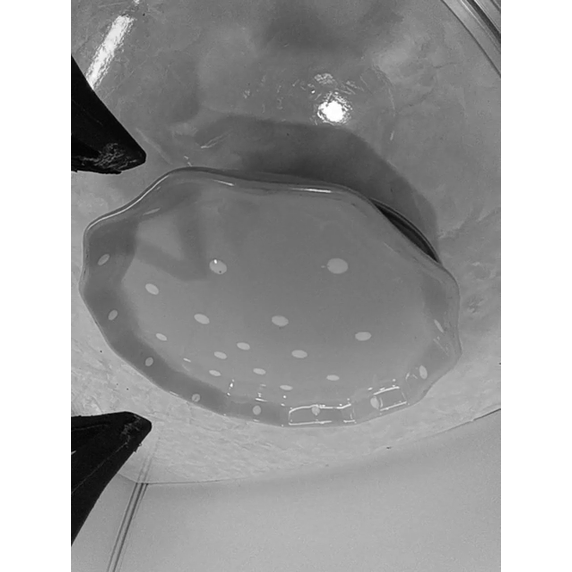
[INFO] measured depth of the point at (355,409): 19.5cm.
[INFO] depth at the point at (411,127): 11.6cm.
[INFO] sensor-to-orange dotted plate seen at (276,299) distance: 14.3cm.
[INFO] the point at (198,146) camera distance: 13.5cm.
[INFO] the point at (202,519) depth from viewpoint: 52.1cm.
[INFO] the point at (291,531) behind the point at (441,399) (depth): 12.5cm.
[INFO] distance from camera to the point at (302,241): 12.0cm.
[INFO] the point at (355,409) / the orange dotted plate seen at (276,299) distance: 10.4cm.
